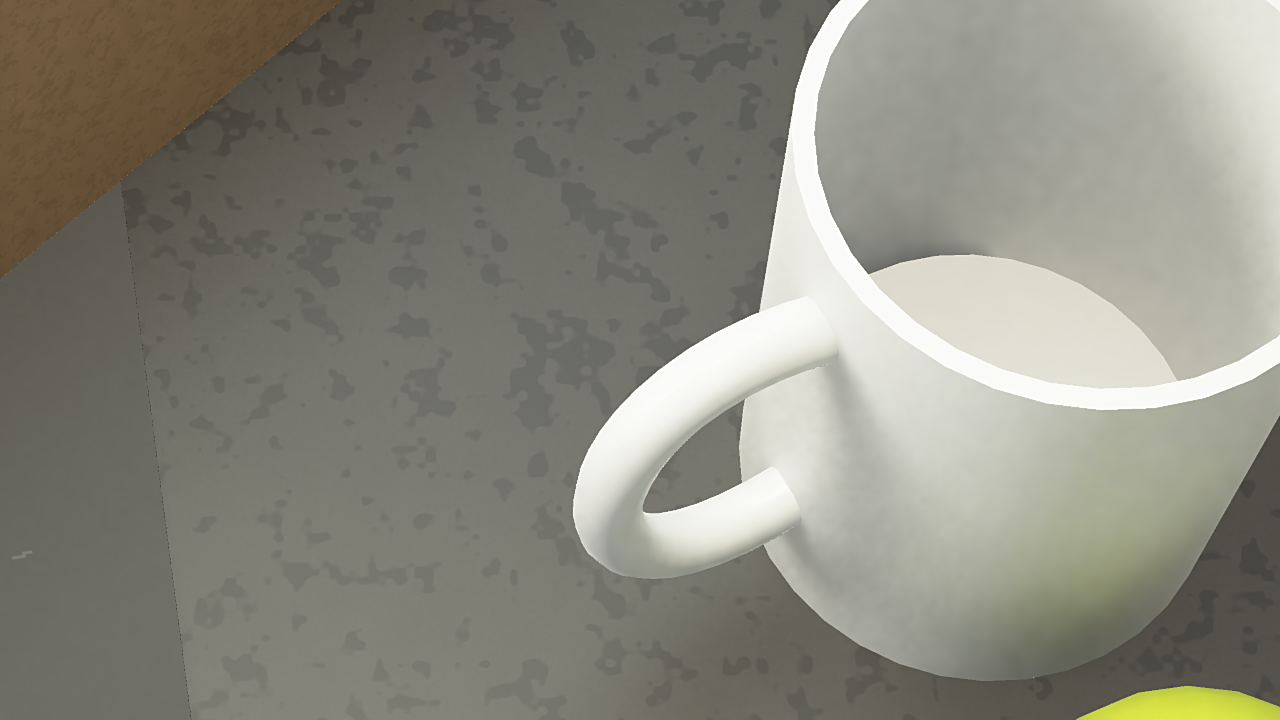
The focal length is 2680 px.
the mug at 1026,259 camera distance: 46 centimetres
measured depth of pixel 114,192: 46 centimetres
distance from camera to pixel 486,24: 48 centimetres
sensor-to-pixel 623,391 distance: 45 centimetres
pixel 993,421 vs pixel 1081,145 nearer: pixel 993,421
